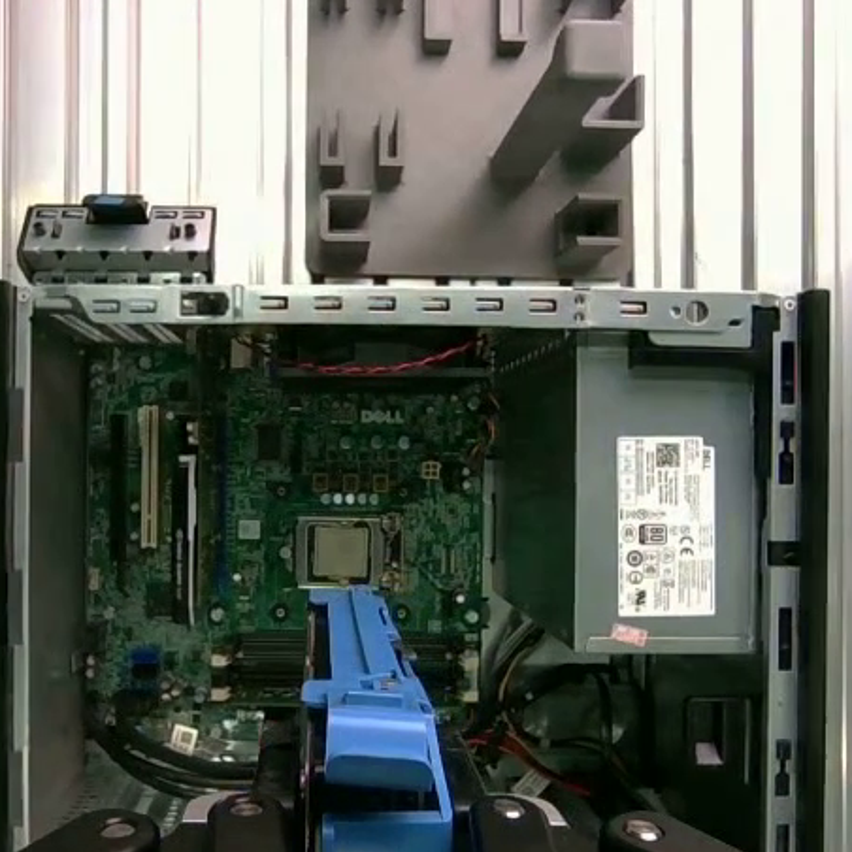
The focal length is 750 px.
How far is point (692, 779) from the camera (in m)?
0.393
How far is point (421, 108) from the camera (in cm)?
46.8
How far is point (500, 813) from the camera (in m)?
0.111
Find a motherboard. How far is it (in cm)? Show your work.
Location: (253, 481)
Edge pixels: (89, 542), (481, 548)
Size in pixels = sqrt((481 - 89)^2 + (548 - 542)^2) = 392 px
Real size ≈ 24.0 cm
Depth = focal length * real size / size in pixels = 750 * 24.0 / 392 = 45.9 cm
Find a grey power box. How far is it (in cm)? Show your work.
Location: (622, 570)
Edge pixels: (627, 338), (627, 651)
Size in pixels = 651 - 338 = 313 px
Real size ≈ 13.4 cm
Depth = focal length * real size / size in pixels = 750 * 13.4 / 313 = 32.1 cm
